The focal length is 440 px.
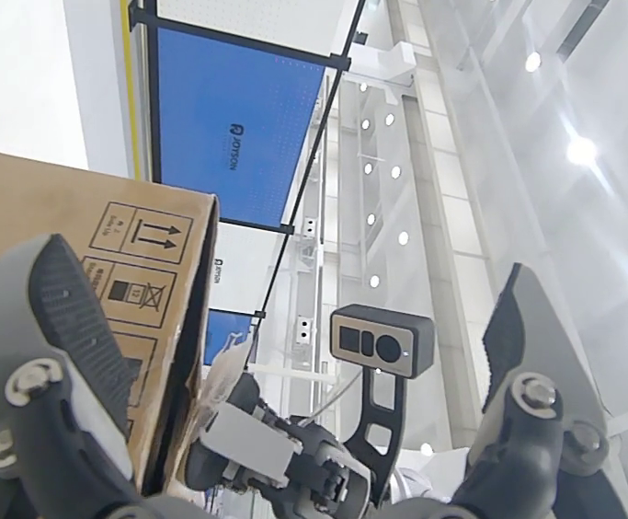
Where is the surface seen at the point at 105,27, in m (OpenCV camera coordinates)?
(-0.924, -1.030, 1.847)

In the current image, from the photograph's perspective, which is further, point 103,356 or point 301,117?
point 301,117

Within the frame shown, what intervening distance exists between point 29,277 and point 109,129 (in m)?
2.40

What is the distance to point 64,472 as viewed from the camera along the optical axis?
6.5cm

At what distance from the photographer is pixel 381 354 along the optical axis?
28.5 cm

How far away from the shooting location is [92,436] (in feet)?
0.25

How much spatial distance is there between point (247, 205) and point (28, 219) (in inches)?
117.57

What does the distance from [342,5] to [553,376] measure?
237.3cm

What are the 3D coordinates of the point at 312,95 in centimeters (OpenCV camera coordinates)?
(-0.7, -93.5, 247.1)

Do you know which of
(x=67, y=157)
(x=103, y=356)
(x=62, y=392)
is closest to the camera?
(x=62, y=392)

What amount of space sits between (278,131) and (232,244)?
1.16m

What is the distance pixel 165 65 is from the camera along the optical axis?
2.36 m

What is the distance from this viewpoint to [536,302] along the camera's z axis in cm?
10.2

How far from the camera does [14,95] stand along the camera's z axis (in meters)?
0.30

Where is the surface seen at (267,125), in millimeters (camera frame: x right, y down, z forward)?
(-280, -814, 2635)

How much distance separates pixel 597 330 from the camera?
5106 mm

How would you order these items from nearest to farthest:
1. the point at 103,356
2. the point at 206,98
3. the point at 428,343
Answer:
1. the point at 103,356
2. the point at 428,343
3. the point at 206,98

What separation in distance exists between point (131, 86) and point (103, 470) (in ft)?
8.78

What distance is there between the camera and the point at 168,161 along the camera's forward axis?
288.1 centimetres

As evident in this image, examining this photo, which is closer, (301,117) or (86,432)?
(86,432)

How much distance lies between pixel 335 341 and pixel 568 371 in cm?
22.0

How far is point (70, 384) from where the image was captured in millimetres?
77

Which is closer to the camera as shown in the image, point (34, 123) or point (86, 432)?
point (86, 432)
